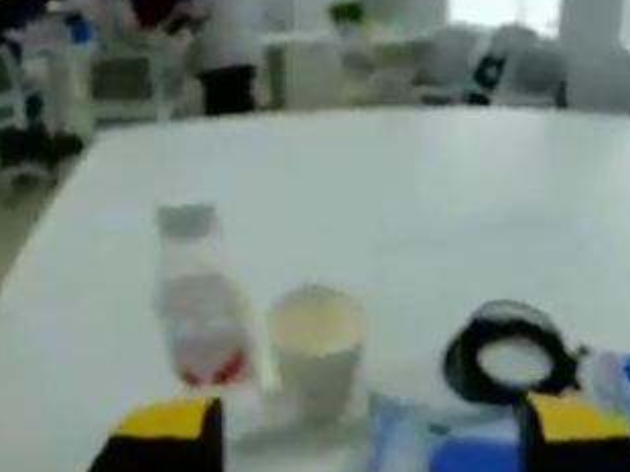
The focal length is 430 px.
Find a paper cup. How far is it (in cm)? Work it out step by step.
Location: (316, 320)
Opposite edges: (273, 354), (360, 354)
Span in the image = 360 - 273 = 87 px
Real span ≈ 5.4 cm
Distance = focal length * real span / span in the image = 430 * 5.4 / 87 = 26.7 cm
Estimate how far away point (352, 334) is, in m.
0.265
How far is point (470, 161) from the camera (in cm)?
78.1
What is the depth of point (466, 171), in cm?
73.9
